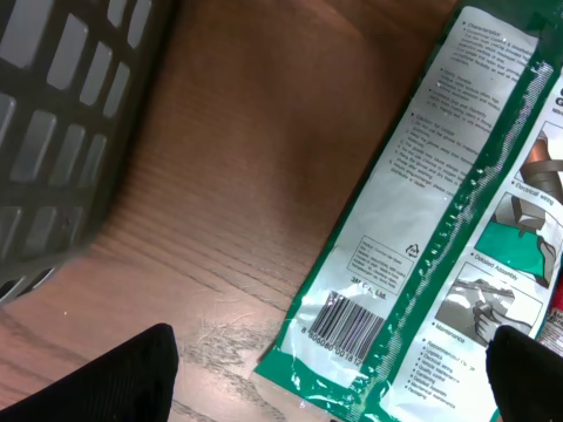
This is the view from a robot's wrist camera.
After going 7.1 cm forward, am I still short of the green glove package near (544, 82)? yep
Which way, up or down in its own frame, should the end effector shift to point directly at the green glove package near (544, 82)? up
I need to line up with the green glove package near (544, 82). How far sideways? right by 5.1 in
